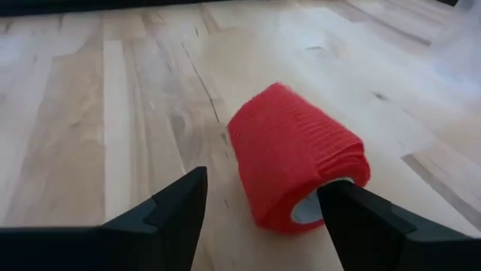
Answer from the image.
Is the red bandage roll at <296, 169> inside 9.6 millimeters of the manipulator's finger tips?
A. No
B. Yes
A.

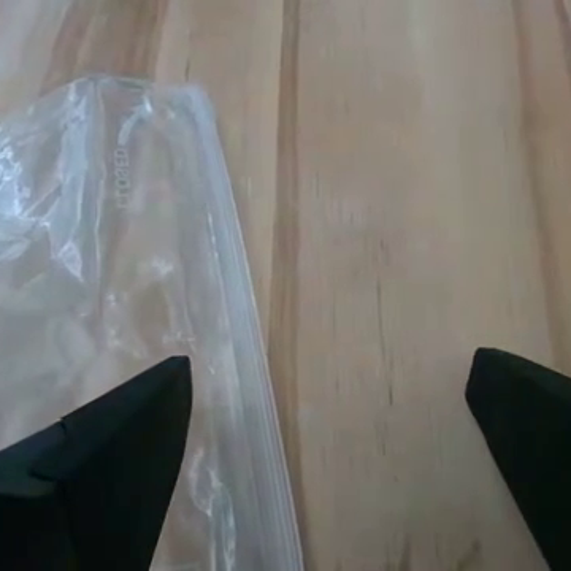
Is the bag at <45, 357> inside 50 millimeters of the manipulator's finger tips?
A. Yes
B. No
B.

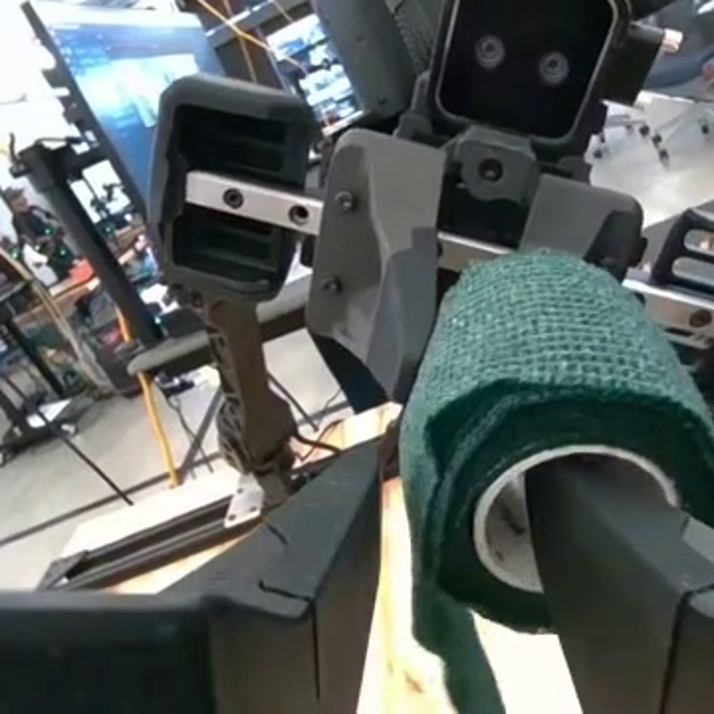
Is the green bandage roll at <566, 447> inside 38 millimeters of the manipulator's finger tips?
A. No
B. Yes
B.

